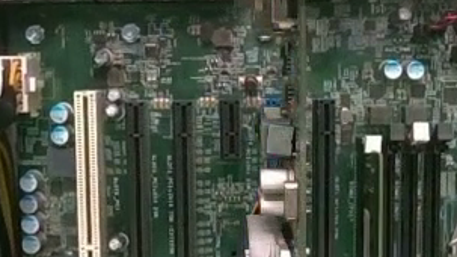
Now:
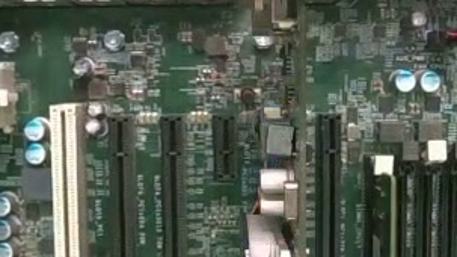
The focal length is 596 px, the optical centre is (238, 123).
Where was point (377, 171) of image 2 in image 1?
[368, 149]
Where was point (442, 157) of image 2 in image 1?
[426, 138]
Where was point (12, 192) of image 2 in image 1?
[38, 170]
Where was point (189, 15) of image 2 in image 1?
[198, 11]
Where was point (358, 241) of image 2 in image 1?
[350, 214]
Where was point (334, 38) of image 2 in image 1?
[328, 31]
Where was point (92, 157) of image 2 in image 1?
[110, 139]
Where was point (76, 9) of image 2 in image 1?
[96, 5]
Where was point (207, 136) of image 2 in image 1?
[214, 120]
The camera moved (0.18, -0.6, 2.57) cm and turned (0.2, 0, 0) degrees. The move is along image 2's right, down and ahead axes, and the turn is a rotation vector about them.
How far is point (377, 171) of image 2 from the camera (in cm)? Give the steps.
Same point in image 1: (368, 149)
Lens distortion: small
Without the rotation = (368, 149) rotated by (-0.2, 0, 0) degrees = (368, 151)
Parallax in y = 151 - 171 = -20 px
Pixels from centre = 151 - 123 = 28 px
Depth = (focal length * move down - pixels from centre * move ahead) / parallax = (596 * (-0.6) - 28 * 2.57) / (-20) = (-357.6 - 71.96) / (-20) = -429.56 / (-20) = 21.5 cm
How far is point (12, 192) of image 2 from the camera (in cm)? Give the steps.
Same point in image 1: (38, 170)
Lens distortion: small
Without the rotation = (38, 170) rotated by (-0.2, 0, 0) degrees = (38, 172)
Parallax in x = 38 - 12 = 26 px
Pixels from centre = 38 - 238 = -200 px
Depth = (focal length * move right - pixels from centre * move ahead) / parallax = (596 * 0.18 - (-200) * 2.57) / 26 = (107.28 - (-514)) / 26 = 621.28 / 26 = 23.9 cm
